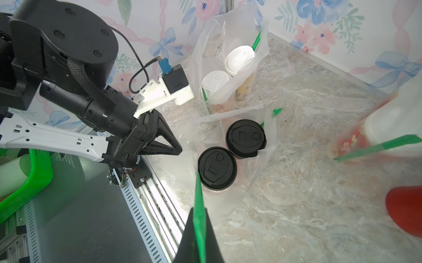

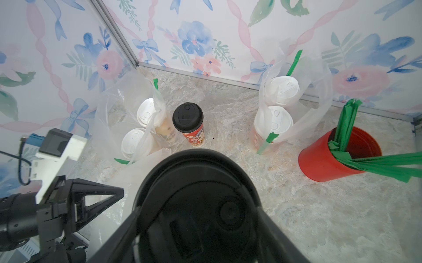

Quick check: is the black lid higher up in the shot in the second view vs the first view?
Yes.
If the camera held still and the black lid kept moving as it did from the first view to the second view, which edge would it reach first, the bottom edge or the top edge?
The top edge.
